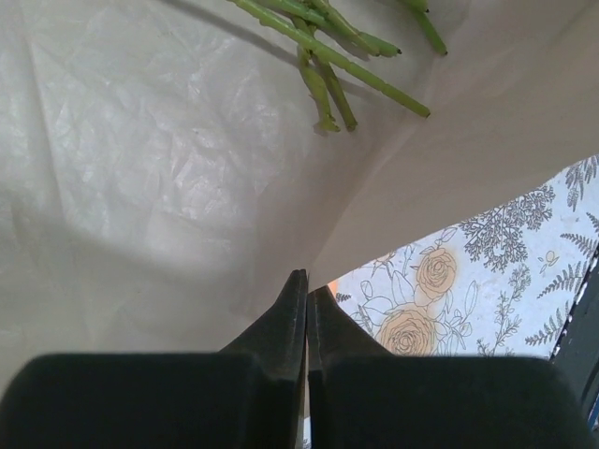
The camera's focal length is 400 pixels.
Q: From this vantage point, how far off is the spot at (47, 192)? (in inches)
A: 6.1 inches.
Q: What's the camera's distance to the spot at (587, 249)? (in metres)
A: 0.262 metres.
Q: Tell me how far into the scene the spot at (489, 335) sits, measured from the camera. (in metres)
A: 0.237 metres.
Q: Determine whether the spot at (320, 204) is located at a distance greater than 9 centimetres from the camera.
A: Yes.
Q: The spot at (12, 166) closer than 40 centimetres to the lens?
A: Yes.
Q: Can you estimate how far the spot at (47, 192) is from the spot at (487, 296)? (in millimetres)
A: 229 millimetres.
